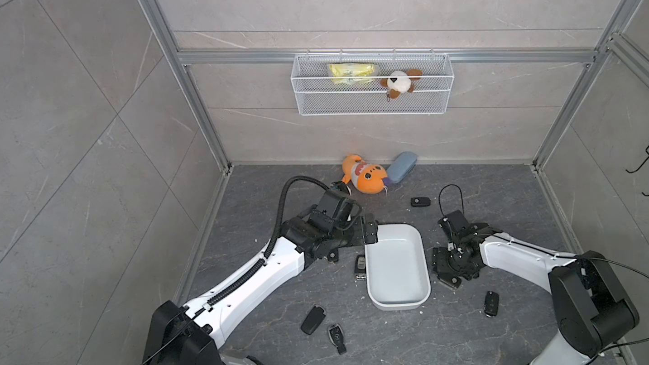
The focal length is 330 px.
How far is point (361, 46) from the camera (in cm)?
92.9
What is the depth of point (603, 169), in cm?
97.4
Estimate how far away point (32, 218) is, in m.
0.558
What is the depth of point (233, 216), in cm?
108.9
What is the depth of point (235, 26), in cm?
88.8
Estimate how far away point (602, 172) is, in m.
0.971
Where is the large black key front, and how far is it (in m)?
(314, 318), 0.866 m
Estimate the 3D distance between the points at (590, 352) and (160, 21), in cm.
114.6
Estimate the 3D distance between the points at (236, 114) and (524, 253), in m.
0.964
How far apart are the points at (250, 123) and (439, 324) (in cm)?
86.7
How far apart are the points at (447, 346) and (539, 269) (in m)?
0.400
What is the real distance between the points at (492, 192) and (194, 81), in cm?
103.3
